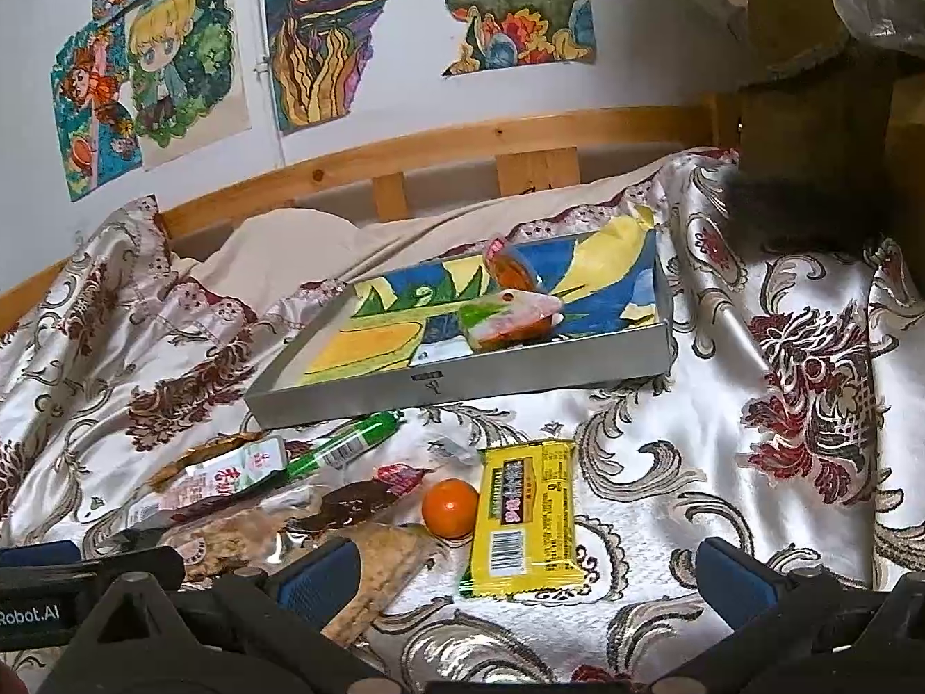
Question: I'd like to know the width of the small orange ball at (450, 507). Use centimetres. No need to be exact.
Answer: Roughly 3 centimetres

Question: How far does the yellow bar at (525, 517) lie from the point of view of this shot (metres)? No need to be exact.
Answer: Roughly 0.26 metres

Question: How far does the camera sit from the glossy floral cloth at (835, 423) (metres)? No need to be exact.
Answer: Roughly 0.27 metres

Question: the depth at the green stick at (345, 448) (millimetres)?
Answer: Roughly 329 millimetres

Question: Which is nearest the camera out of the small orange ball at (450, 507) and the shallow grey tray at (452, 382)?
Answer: The small orange ball

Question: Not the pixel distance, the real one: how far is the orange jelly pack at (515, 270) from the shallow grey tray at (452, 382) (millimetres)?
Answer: Roughly 133 millimetres

